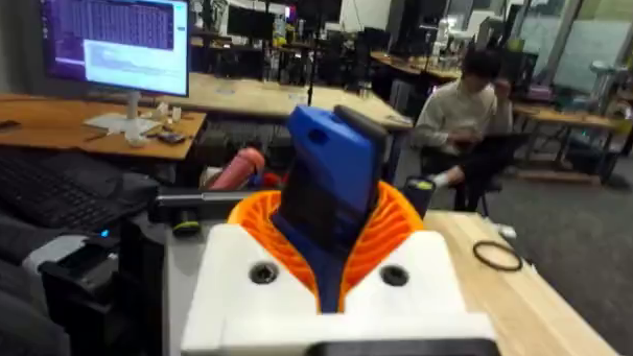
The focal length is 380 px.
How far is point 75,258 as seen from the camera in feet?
1.203

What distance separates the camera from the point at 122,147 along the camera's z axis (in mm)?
1411

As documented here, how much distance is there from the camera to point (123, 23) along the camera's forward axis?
143.5 cm

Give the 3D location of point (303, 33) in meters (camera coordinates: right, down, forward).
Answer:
(-0.165, -1.827, 4.807)

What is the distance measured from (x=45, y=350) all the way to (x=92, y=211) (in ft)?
1.517

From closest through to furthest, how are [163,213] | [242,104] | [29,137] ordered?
1. [163,213]
2. [29,137]
3. [242,104]

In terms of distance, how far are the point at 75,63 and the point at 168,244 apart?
1597 mm

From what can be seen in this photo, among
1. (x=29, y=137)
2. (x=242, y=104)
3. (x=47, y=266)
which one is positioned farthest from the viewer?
(x=242, y=104)

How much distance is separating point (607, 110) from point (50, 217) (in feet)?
17.237

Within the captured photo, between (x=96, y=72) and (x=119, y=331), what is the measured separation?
1.494 m

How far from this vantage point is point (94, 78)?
1.540 metres

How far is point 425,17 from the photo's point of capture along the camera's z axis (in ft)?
17.217

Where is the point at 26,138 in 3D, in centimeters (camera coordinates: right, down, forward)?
(-101.9, -14.0, 134.6)

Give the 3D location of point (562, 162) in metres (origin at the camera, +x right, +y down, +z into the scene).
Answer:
(2.629, -0.168, 4.059)

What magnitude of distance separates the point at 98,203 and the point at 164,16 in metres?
0.882

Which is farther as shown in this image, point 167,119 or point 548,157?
point 548,157

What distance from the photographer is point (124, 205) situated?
830 millimetres

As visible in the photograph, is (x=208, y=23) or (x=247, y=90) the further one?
(x=208, y=23)

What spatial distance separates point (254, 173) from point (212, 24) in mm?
4014

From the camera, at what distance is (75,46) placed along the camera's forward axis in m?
1.500

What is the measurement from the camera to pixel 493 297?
743 millimetres

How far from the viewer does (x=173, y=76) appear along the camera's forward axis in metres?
1.489

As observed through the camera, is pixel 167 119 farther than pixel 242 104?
No
